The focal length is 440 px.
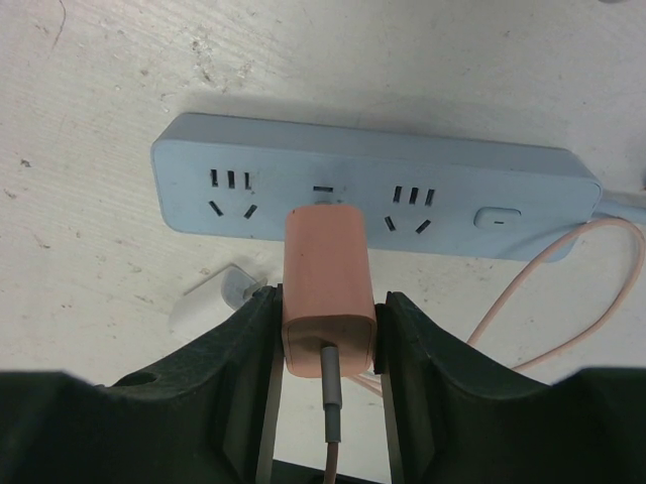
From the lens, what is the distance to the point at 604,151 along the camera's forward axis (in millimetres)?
182

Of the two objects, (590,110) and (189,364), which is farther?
(590,110)

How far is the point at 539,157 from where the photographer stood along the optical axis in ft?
0.562

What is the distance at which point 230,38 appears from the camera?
160 millimetres

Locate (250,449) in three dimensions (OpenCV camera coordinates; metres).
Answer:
(-0.015, 0.043, 0.090)

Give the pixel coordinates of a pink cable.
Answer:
(616, 306)

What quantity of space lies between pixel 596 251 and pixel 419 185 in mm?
119

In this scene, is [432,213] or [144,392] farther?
[432,213]

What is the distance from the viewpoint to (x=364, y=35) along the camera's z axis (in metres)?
0.158

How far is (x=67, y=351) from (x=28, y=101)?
0.176 metres

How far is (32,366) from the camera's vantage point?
302 mm

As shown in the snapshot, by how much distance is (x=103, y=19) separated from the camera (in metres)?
0.158

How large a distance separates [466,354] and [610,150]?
0.149m

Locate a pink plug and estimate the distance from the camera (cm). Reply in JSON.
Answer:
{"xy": [326, 282], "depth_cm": 12.7}

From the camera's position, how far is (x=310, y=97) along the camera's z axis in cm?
17.3

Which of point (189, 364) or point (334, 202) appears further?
point (334, 202)

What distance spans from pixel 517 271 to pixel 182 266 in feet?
0.586

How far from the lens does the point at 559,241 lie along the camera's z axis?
17.9cm

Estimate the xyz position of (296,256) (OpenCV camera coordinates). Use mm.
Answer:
(-8, 4, 135)

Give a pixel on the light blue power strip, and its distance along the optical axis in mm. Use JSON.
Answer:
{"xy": [480, 176], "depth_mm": 163}
